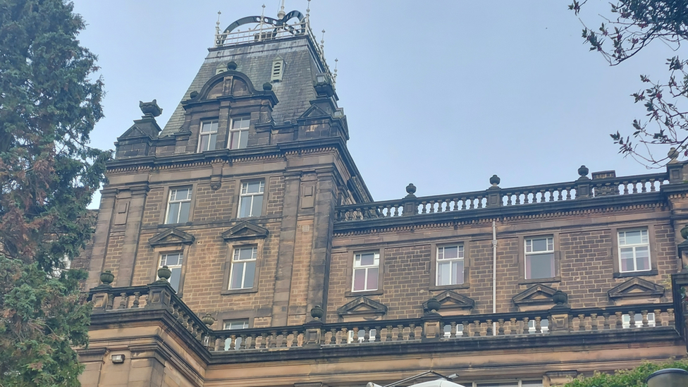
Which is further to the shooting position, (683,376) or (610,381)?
(610,381)

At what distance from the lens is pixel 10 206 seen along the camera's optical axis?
27.8 metres

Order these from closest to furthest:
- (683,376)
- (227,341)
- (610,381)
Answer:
(683,376)
(610,381)
(227,341)

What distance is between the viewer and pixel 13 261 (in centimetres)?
2612

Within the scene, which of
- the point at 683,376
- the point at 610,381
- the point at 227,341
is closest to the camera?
the point at 683,376

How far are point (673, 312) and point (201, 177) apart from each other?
19599 millimetres

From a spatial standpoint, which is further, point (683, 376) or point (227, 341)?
point (227, 341)

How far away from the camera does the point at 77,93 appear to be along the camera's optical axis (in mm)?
30266

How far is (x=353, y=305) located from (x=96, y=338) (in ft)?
34.0

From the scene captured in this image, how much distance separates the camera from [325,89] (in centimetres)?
4131

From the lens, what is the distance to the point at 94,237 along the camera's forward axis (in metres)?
39.9

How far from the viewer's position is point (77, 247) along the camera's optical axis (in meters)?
28.8

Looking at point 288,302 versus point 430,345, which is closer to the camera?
point 430,345

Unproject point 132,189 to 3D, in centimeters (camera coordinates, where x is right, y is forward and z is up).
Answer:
(-858, 4075, 14)

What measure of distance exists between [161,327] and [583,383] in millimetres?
12448

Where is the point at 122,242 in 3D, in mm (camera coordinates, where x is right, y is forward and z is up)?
(-8704, 39500, -1937)

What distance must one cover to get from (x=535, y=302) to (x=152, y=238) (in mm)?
14881

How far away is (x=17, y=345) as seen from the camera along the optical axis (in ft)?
81.4

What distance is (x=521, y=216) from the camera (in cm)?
3700

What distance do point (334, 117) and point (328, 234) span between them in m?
5.34

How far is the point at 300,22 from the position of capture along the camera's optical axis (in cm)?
4816

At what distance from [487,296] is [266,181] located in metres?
9.92

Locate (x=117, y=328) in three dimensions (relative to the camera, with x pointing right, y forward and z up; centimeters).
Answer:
(-670, 2975, -398)
